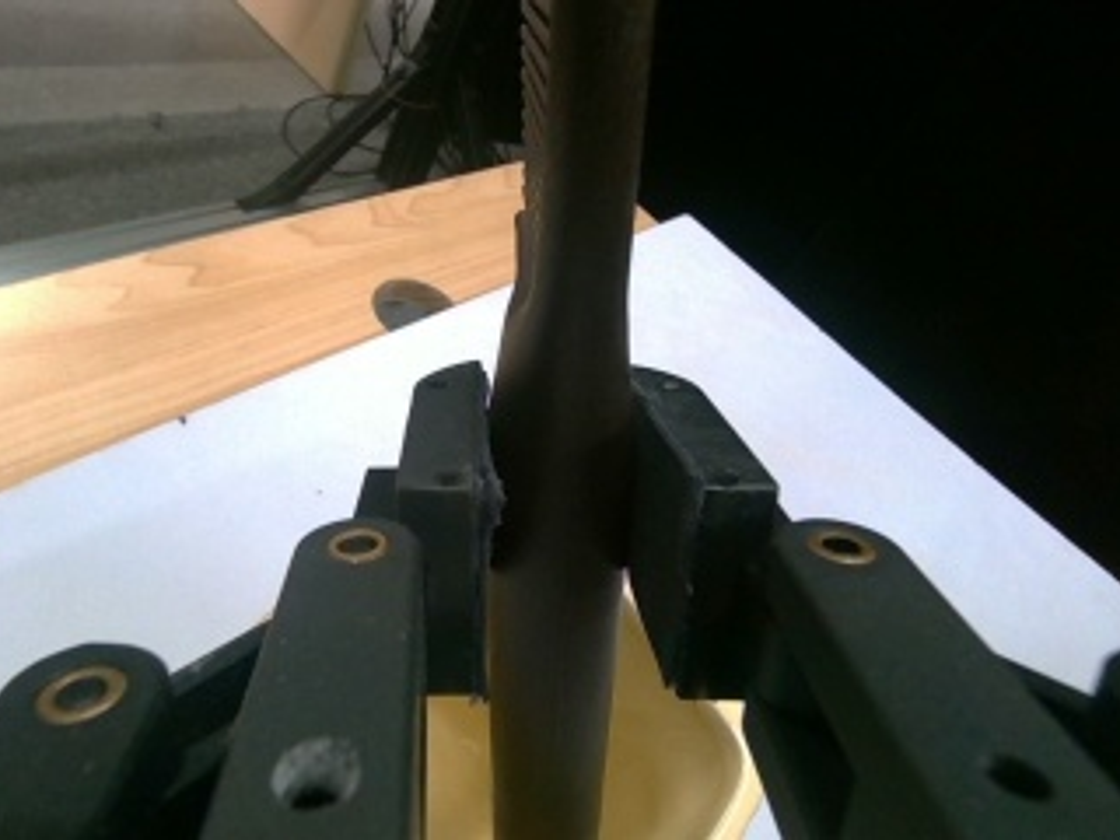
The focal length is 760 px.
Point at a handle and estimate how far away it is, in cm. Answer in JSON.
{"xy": [572, 351], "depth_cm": 8.7}
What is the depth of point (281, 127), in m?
1.594
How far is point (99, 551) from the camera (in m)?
0.237
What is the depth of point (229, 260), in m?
0.367
